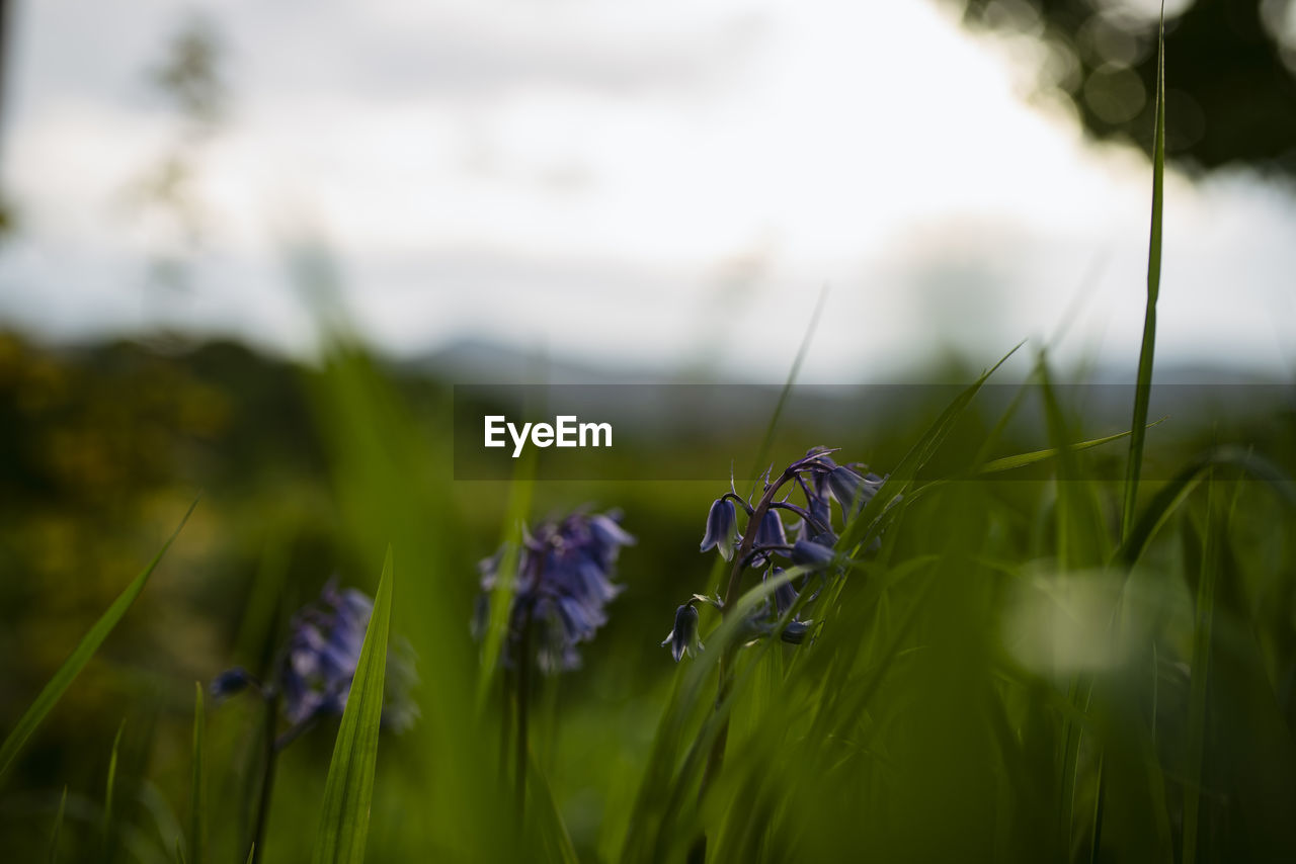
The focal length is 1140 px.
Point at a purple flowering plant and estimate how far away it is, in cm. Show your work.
Pixel: (546, 610)
Edges: (519, 817), (579, 509)
Apparent size = √((579 − 519)² + (817 − 509)²) = 314 px
Physical size ≈ 16.0 cm
Distance = focal length × physical size / apparent size = 1140 × 16.0 / 314 = 58.1 cm
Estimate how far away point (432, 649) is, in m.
0.216
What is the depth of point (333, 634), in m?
0.655
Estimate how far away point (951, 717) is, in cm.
28.8
